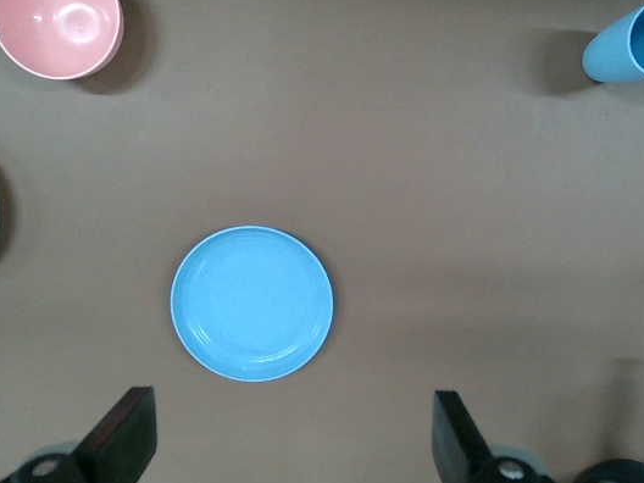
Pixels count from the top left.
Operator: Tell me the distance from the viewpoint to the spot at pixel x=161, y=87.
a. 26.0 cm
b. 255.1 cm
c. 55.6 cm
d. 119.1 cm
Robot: c
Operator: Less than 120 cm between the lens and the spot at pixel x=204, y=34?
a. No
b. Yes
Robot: b
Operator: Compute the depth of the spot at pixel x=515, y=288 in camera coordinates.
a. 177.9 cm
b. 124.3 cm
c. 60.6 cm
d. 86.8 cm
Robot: c
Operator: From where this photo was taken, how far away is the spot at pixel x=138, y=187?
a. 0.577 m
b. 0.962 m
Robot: a
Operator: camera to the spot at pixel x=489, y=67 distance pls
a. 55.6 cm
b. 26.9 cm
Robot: a
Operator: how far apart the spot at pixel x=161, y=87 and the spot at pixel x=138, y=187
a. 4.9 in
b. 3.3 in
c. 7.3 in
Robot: a
